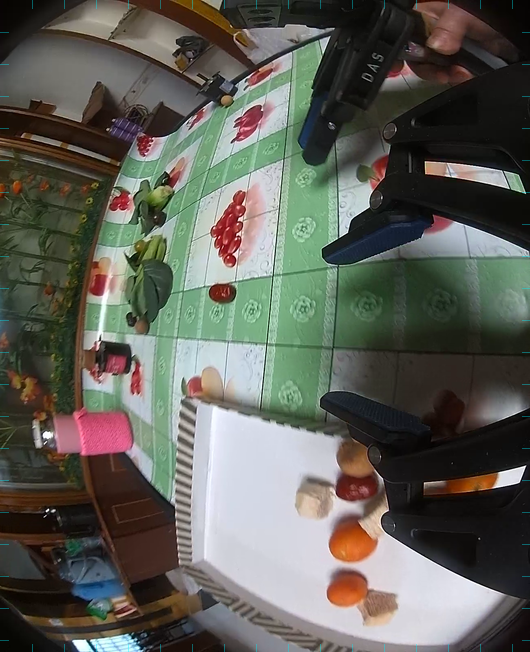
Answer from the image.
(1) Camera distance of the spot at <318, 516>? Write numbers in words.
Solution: Five inches.
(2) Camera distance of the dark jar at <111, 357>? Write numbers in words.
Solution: Fourteen inches.
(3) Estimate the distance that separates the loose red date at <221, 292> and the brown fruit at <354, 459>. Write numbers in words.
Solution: Seven inches.
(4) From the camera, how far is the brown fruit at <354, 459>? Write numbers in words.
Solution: Five inches.
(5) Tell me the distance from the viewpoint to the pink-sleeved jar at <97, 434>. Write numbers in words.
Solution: Thirteen inches.
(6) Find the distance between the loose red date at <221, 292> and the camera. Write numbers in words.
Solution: Nine inches.
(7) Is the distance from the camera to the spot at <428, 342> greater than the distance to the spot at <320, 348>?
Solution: No.
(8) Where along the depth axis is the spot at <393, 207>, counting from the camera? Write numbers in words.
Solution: Three inches.
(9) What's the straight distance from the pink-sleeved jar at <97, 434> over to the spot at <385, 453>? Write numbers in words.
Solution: Seventeen inches.
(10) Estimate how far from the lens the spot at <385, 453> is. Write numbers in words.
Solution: Three inches.
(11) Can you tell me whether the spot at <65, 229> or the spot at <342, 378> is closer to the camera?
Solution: The spot at <342, 378>.
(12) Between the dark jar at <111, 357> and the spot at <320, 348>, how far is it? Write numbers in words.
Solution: Fourteen inches.
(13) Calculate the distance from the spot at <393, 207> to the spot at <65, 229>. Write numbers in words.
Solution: Fifty-nine inches.
